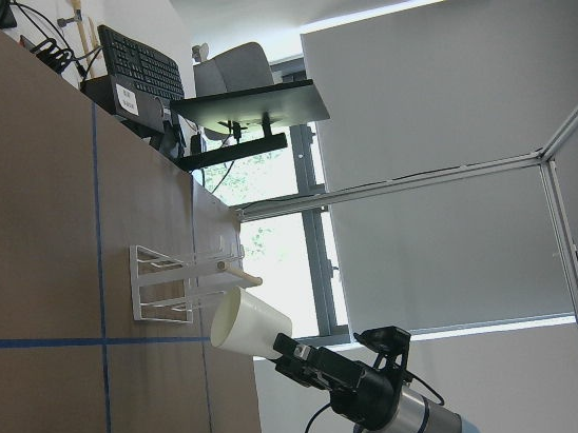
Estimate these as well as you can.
Please tell me the depth of the white cup located at column 248, row 326 as seen from the camera. Use cm. Answer in JSON.
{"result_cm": 64.4}

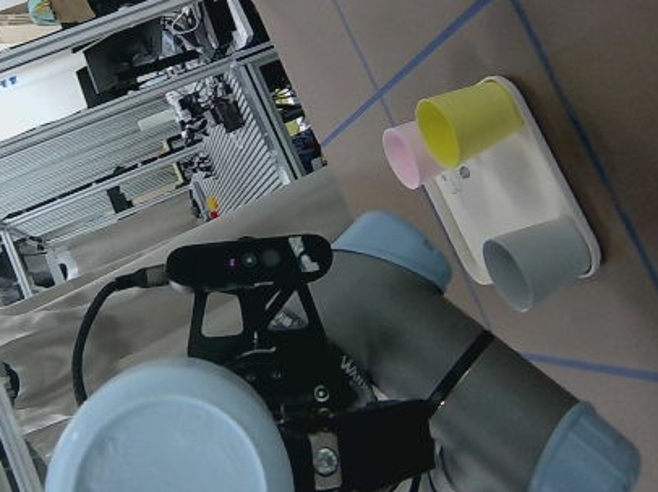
Please tell me the depth of the cup located at column 467, row 120 as seen from the camera. Use cm. Answer in JSON.
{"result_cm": 72.7}

